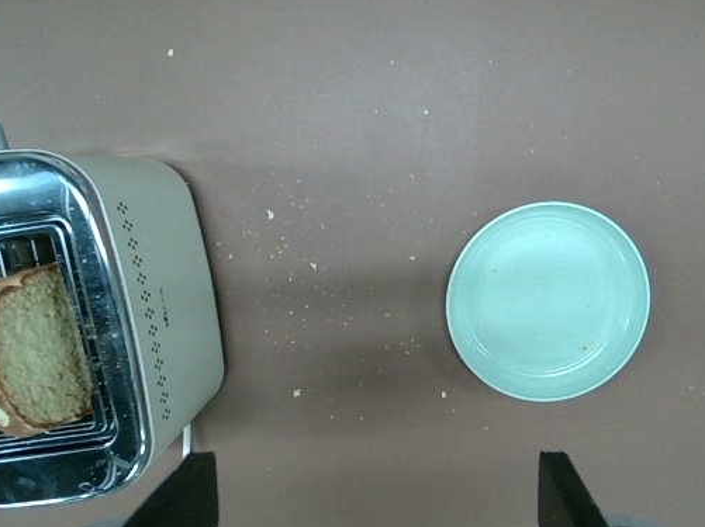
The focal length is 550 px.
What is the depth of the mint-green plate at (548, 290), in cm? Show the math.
True size ~ 19.8 cm
Edges: (446, 302), (649, 302)
Size in pixels = 649 - 446 = 203 px
Distance from the camera = focal length * true size / size in pixels = 550 * 19.8 / 203 = 53.6 cm
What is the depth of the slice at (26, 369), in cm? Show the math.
True size ~ 9.9 cm
Edges: (1, 279), (43, 430)
Size in pixels = sqrt((43 - 1)**2 + (430 - 279)**2) = 157 px
Distance from the camera = focal length * true size / size in pixels = 550 * 9.9 / 157 = 34.7 cm
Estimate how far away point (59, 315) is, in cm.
37.7
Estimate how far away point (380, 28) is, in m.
0.510
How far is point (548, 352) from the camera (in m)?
0.552
